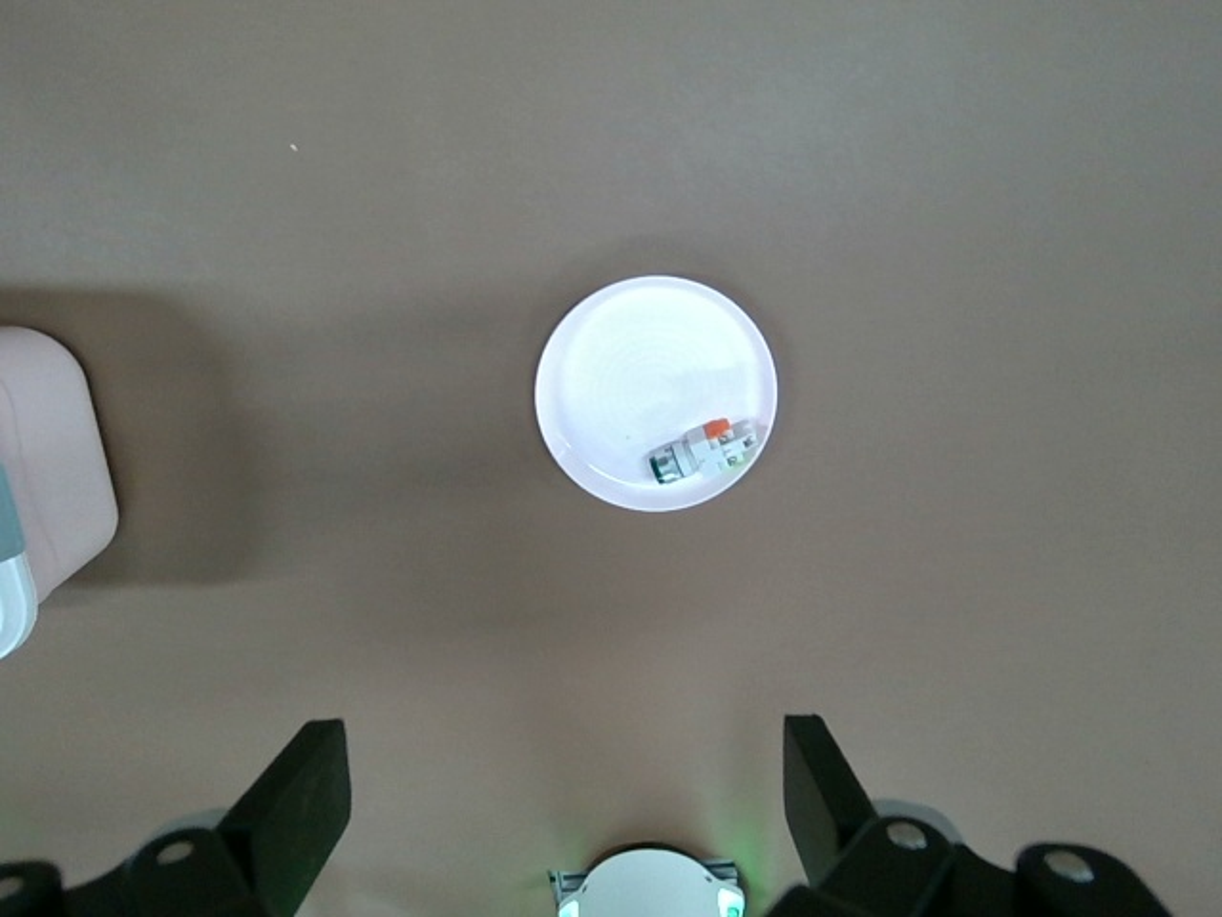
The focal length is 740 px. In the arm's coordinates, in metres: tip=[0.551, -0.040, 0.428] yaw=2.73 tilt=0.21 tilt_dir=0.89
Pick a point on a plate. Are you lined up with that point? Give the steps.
Plate: at (655, 358)
Where the gripper would land: (626, 363)
Gap right in the picture ≈ 0.023 m
Gap up in the picture ≈ 0.003 m
Picture right, in the arm's axes = (cos(yaw), sin(yaw)) = (cos(2.73), sin(2.73)) = (-0.916, 0.400)
Picture up, in the arm's axes = (-sin(yaw), cos(yaw)) = (-0.400, -0.916)
Move = gap right * picture right + gap up * picture up = 0.023 * (-0.916, 0.400) + 0.003 * (-0.400, -0.916) = (-0.022, 0.006) m
Target = tip + move = (0.551, -0.040) + (-0.022, 0.006) = (0.529, -0.034) m
Length of the move = sqrt((-0.022)^2 + 0.006^2) = 0.023 m
Lined up (within 0.02 m)? 0.023 >= 0.02, so no
